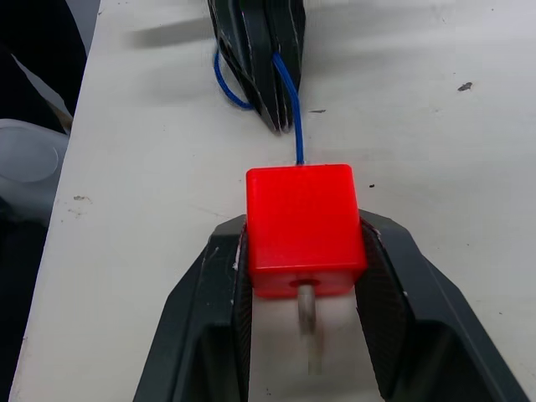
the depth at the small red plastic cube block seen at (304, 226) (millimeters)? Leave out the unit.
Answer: 80
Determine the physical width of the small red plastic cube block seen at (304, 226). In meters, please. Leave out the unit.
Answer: 0.027
